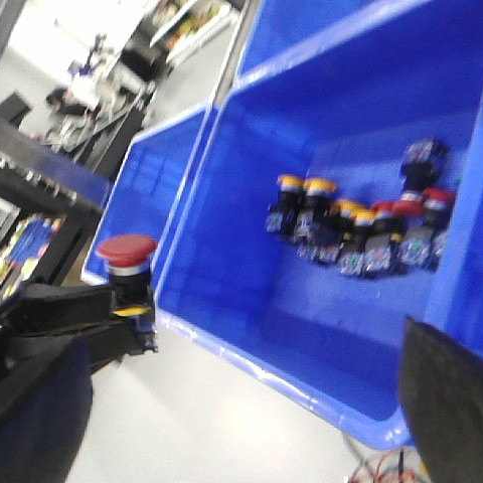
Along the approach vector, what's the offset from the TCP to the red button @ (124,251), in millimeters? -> 194 millimeters in the pointing direction.
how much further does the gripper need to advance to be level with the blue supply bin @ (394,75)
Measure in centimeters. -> Approx. 41.4 centimeters.
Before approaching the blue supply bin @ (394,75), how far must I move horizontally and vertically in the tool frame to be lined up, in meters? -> The gripper should go 0.151 meters to the right and 0.041 meters up.
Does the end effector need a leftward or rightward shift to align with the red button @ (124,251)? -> Easy: left.
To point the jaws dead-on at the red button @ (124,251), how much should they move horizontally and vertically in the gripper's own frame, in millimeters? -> To center the red button @ (124,251) on the tool axis, the gripper moves 75 millimeters to the left and 53 millimeters down.
